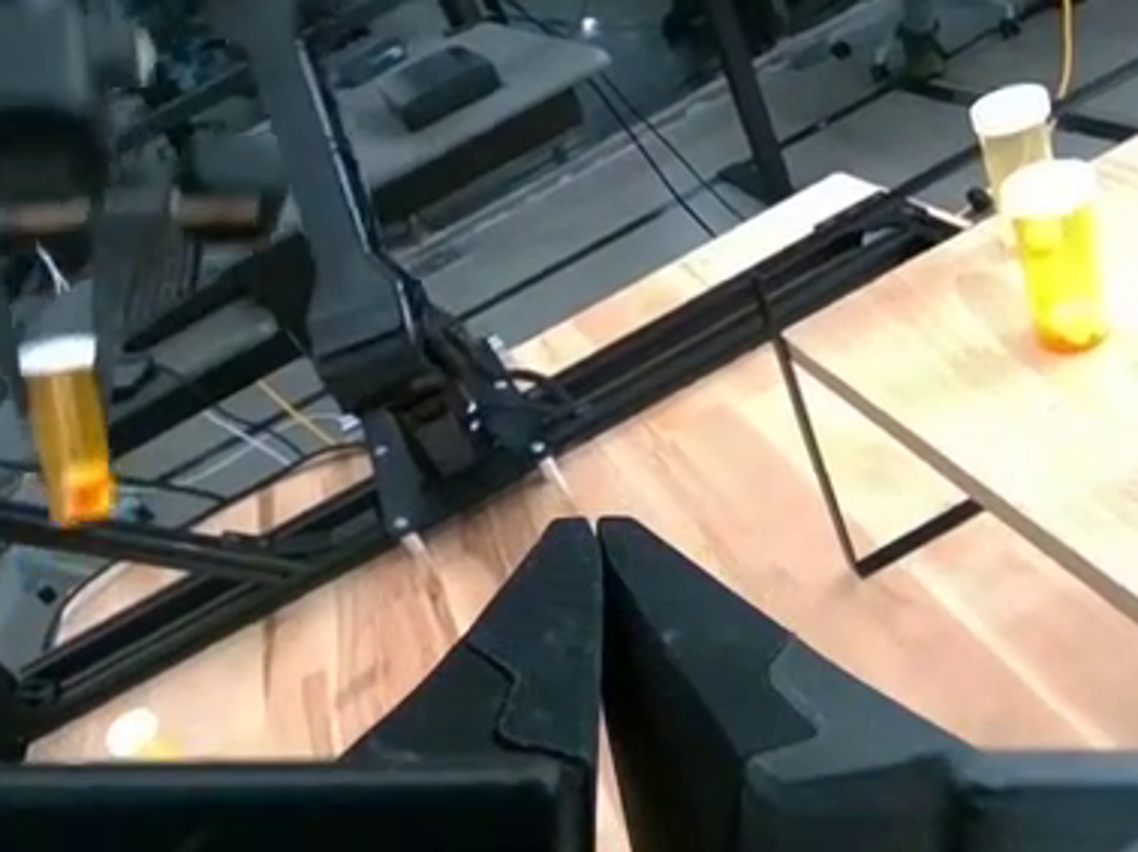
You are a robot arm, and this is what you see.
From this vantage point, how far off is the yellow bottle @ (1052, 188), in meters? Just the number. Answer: 0.32
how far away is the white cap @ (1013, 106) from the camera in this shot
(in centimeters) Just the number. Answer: 37
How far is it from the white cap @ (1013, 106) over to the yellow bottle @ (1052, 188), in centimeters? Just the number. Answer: 6
